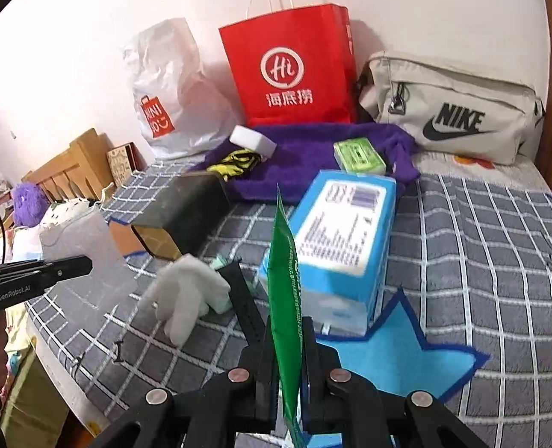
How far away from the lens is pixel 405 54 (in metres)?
0.351

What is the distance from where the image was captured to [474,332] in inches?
6.25

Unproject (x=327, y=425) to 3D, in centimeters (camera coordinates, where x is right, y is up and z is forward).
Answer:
(1.4, -5.6, 5.8)

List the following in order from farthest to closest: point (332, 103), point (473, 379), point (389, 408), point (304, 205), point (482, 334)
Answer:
point (332, 103)
point (304, 205)
point (482, 334)
point (473, 379)
point (389, 408)

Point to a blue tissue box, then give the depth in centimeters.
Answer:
(340,240), 21.0 centimeters

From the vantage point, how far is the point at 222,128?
1.794 feet

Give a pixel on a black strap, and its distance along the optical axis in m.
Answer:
[246, 304], 0.243 m

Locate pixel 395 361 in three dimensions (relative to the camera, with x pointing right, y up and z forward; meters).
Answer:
(0.095, -0.107, 0.172)

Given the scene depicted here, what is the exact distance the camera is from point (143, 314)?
0.867 ft

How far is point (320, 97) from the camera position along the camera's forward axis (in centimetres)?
45.2

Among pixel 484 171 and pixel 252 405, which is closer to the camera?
pixel 252 405

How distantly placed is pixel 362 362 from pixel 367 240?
9.9 cm

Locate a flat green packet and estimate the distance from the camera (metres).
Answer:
(283,274), 0.084 metres

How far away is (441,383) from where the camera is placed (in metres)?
0.141

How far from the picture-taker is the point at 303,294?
194 mm

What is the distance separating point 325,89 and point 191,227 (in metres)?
0.343

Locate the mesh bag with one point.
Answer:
(85,240)

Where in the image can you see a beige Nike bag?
(451, 112)

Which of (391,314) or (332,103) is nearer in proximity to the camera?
(391,314)

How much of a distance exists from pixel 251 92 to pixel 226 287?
1.403ft

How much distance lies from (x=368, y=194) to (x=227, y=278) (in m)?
0.165

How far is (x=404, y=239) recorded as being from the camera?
26.9 centimetres
